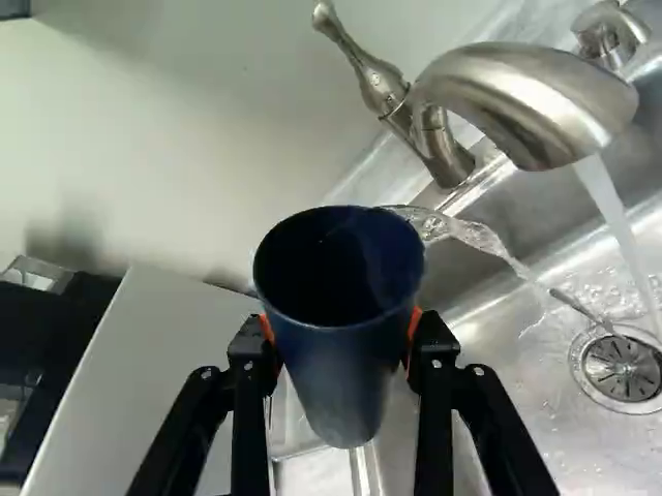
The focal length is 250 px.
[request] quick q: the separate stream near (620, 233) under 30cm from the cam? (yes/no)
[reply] Yes.
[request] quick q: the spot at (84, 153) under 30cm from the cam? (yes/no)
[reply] No.
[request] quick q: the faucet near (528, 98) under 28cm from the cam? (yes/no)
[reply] Yes.
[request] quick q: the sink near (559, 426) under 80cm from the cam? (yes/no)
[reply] Yes.
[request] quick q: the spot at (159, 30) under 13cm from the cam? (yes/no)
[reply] No.
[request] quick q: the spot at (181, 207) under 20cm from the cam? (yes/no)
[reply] No.
